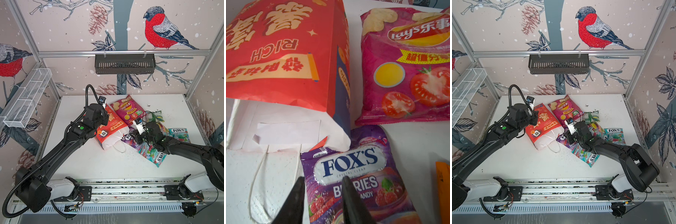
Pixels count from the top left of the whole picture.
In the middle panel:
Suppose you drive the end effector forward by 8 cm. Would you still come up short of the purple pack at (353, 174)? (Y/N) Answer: N
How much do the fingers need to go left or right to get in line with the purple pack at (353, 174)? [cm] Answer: right 3.9 cm
